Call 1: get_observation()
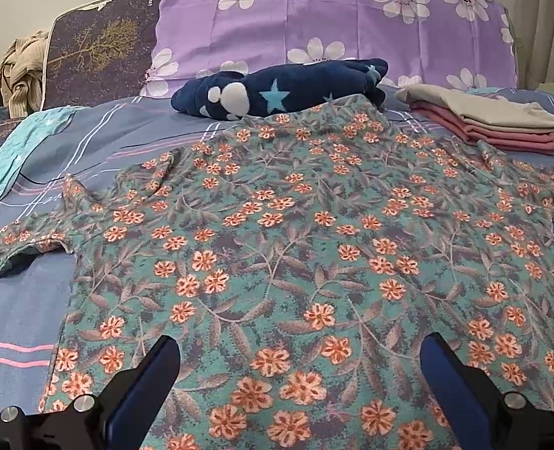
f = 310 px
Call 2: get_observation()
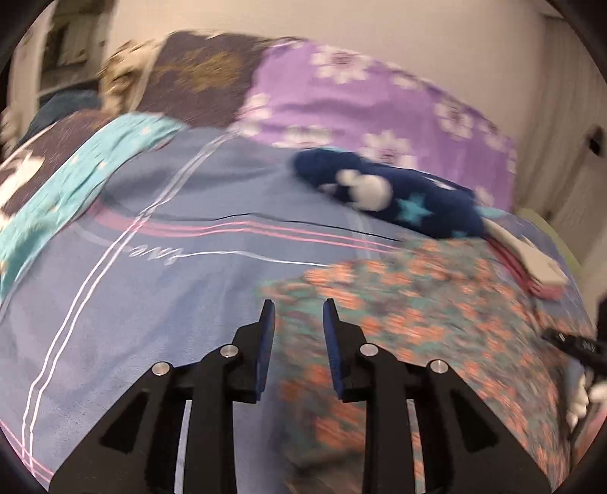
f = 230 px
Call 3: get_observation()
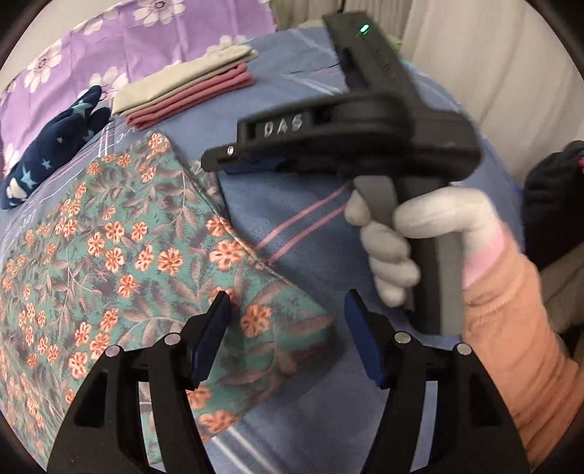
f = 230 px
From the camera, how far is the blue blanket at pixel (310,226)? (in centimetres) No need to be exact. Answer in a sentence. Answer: The blue blanket at pixel (310,226) sits 16cm from the camera.
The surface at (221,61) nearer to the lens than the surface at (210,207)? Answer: no
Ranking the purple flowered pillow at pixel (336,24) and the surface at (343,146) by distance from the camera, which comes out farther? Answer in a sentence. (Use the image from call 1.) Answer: In terms of distance to the camera, between the purple flowered pillow at pixel (336,24) and the surface at (343,146) the larger belongs to the purple flowered pillow at pixel (336,24).
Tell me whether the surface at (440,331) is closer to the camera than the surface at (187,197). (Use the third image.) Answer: yes
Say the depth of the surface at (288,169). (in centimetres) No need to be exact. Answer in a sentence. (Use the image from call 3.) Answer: The surface at (288,169) sits 17cm from the camera.
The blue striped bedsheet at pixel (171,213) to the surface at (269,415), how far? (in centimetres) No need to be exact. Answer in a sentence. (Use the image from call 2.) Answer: The distance from the blue striped bedsheet at pixel (171,213) to the surface at (269,415) is 28cm.
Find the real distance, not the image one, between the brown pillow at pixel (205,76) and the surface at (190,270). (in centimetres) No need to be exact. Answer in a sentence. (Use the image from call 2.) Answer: The Euclidean distance from the brown pillow at pixel (205,76) to the surface at (190,270) measures 88cm.
